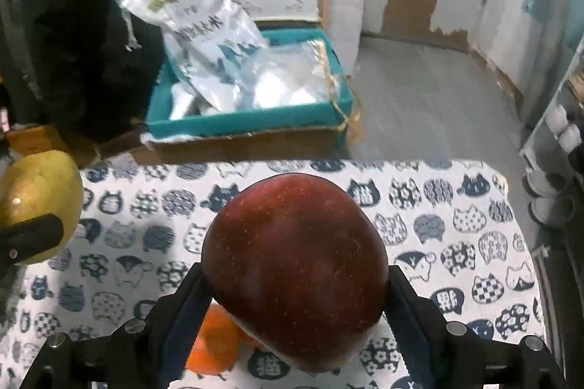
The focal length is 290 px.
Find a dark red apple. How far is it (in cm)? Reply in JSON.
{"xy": [293, 259], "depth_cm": 8.8}
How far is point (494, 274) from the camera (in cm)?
26.0
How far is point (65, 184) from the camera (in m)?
0.131
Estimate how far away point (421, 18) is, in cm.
128.7
